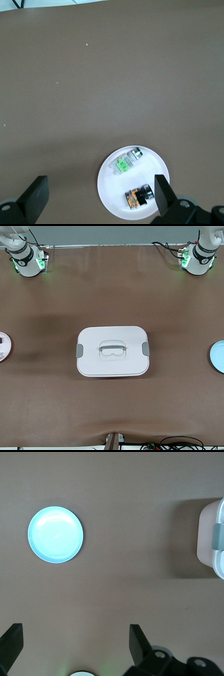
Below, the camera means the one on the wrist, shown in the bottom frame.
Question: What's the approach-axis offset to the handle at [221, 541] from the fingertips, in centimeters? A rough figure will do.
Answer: 28 centimeters.

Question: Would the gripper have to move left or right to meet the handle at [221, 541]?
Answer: Right.

